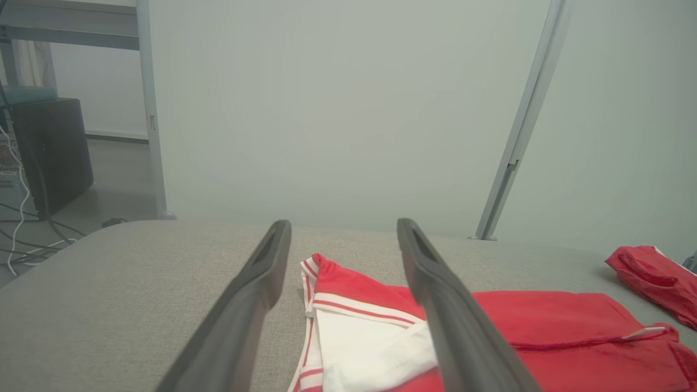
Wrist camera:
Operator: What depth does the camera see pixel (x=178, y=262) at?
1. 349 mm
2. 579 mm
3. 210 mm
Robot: 1
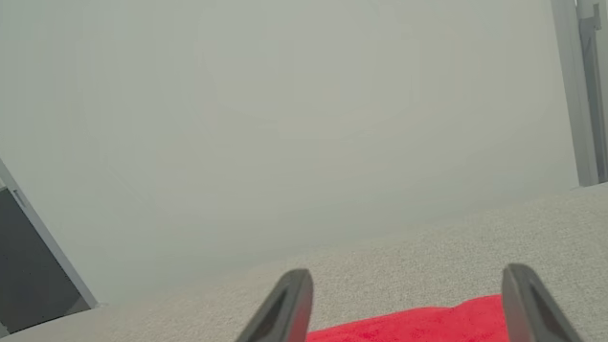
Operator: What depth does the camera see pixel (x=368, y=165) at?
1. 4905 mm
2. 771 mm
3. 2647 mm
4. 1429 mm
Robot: 2
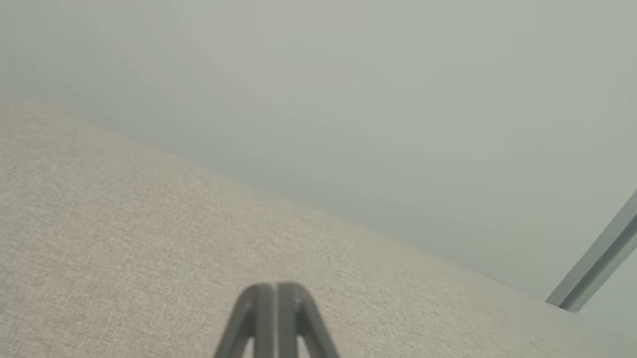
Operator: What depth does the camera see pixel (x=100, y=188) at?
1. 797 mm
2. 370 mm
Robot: 2
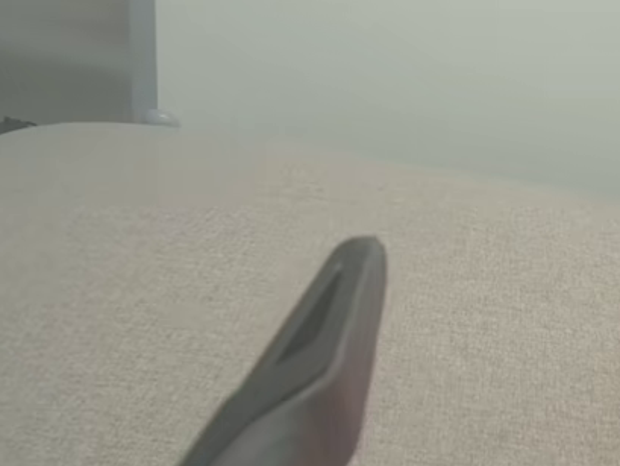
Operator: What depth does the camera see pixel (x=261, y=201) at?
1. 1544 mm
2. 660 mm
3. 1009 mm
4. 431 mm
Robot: 4
